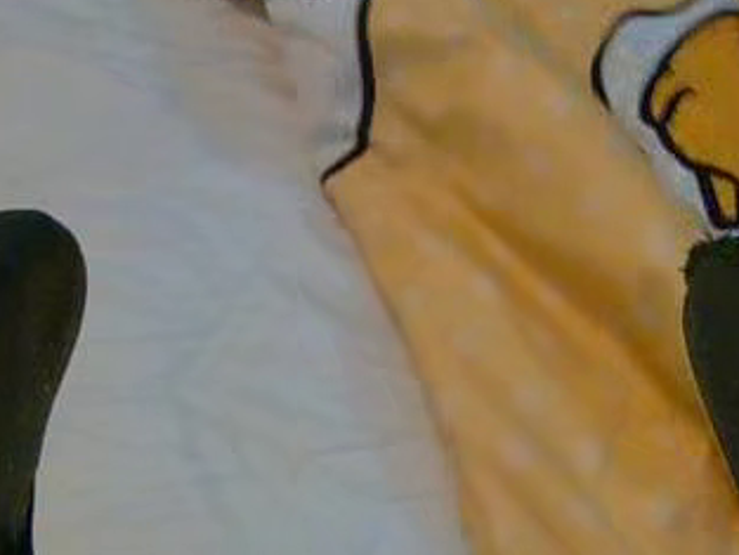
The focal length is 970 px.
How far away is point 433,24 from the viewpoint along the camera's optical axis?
1.229 feet

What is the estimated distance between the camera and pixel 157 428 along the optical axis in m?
0.340

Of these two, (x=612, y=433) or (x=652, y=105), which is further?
(x=652, y=105)

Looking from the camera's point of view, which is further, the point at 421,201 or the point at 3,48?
the point at 3,48

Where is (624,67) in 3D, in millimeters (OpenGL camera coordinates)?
(115, 94, -437)

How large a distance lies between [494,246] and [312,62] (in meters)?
0.117

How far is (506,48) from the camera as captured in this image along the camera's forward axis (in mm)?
361

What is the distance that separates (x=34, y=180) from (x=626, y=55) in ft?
0.912

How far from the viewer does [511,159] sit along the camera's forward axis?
0.347 meters

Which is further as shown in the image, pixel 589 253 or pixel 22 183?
pixel 22 183

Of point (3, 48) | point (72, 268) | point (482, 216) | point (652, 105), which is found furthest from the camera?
point (3, 48)

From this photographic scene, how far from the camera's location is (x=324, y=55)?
0.397m

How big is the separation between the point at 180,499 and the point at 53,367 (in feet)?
0.780

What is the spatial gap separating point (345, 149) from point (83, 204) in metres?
0.121

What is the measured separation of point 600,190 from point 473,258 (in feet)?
0.168

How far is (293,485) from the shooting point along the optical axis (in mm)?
325

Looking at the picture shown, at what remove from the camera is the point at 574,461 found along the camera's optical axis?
30.6 cm

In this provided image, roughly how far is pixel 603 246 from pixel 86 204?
0.743 feet

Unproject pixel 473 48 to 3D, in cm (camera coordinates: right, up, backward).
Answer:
(3.9, 8.6, -36.4)

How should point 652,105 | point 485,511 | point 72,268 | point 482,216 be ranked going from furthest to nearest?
point 652,105 > point 482,216 > point 485,511 > point 72,268

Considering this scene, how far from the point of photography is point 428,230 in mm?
360

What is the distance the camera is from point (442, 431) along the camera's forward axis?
318 mm

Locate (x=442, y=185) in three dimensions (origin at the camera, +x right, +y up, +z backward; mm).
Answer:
(28, 34, -367)
